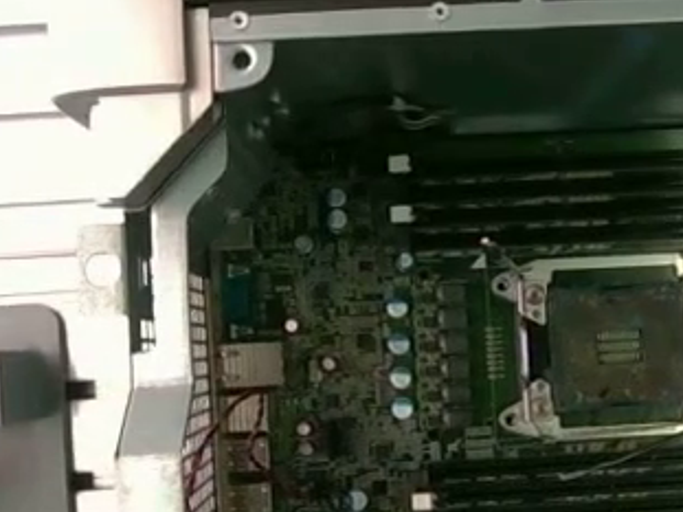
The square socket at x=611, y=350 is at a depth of 35.3 cm.
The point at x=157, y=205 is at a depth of 23.2 cm.
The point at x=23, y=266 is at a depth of 39.1 cm.
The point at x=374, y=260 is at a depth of 36.3 cm.
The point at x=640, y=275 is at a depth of 35.6 cm.
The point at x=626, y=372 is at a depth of 35.1 cm.
